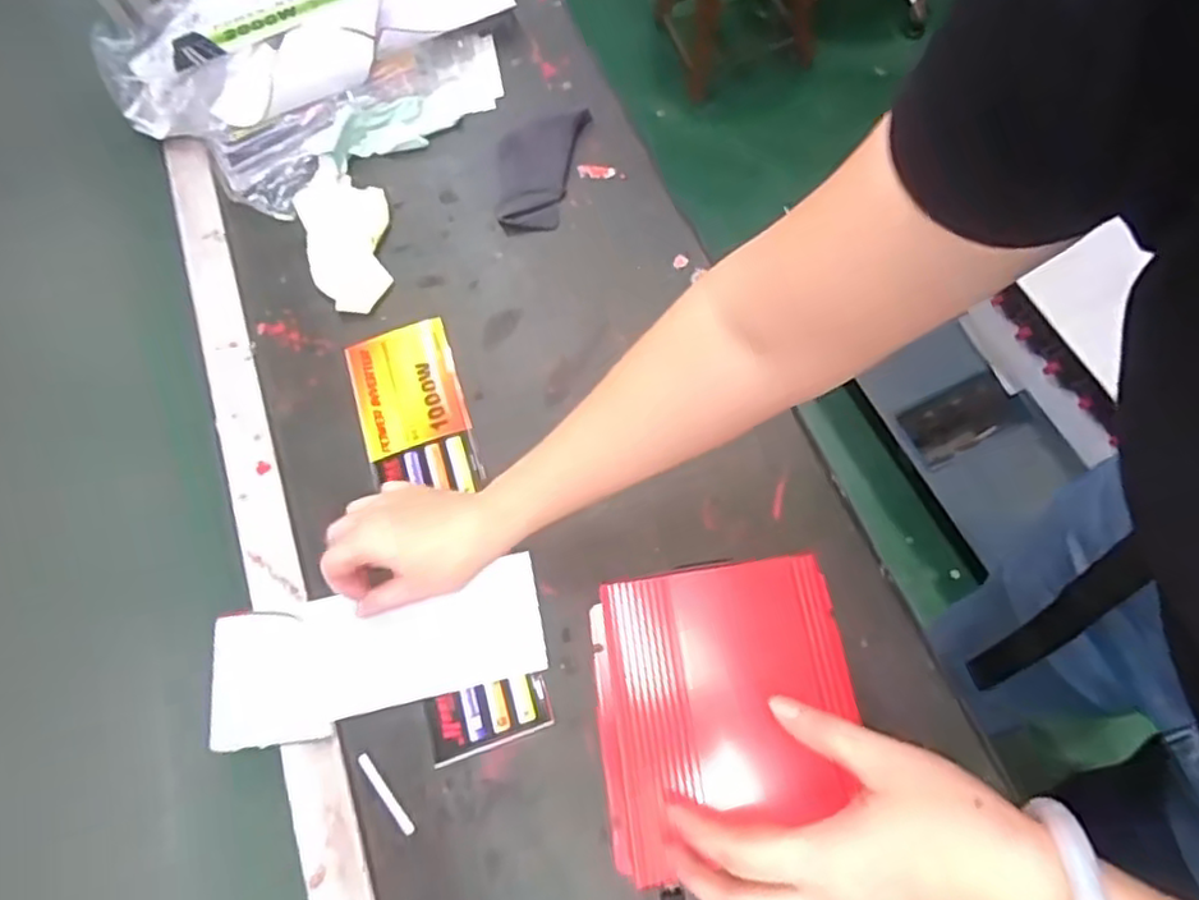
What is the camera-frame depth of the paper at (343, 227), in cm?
71.8
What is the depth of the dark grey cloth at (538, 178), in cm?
73.5
